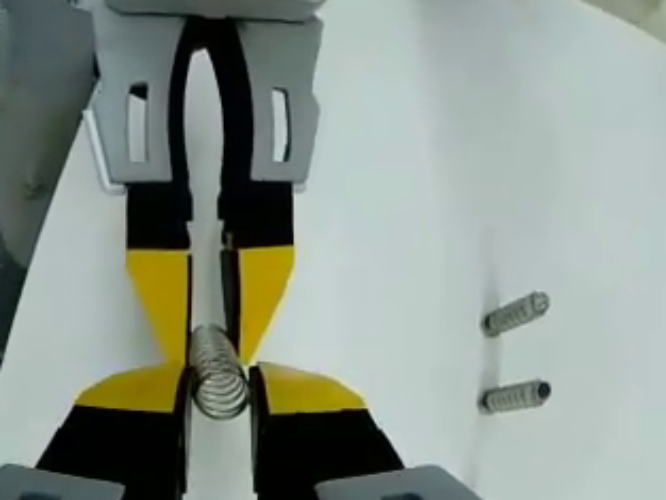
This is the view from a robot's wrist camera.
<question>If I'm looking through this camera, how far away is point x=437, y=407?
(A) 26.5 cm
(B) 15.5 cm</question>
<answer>(A)</answer>
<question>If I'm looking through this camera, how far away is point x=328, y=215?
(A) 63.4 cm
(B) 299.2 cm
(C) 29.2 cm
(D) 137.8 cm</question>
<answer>(C)</answer>
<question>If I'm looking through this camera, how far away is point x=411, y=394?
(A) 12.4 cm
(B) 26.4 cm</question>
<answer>(B)</answer>
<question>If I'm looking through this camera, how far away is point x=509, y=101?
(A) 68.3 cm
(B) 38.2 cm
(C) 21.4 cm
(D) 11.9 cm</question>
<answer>(B)</answer>
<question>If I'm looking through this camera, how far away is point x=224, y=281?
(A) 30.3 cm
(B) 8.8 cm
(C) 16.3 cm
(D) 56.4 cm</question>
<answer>(C)</answer>
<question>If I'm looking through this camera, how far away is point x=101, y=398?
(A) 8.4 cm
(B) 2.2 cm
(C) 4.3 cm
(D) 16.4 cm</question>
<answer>(A)</answer>
